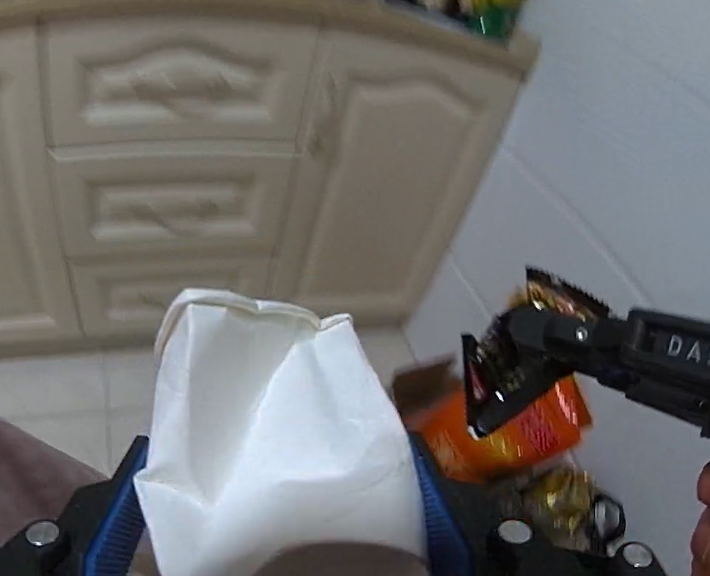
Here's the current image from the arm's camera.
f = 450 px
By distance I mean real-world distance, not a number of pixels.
- Give me the direct distance from pixel (x=363, y=28) to pixel (x=385, y=422).
- 66.9 centimeters.
- Does pixel (x=158, y=114) appear closer to the camera than pixel (x=385, y=422) in this picture? Reply YES or NO.
- NO.
- What's the length of the vector from pixel (x=469, y=355) to pixel (x=19, y=135)?
- 67.6 centimeters.
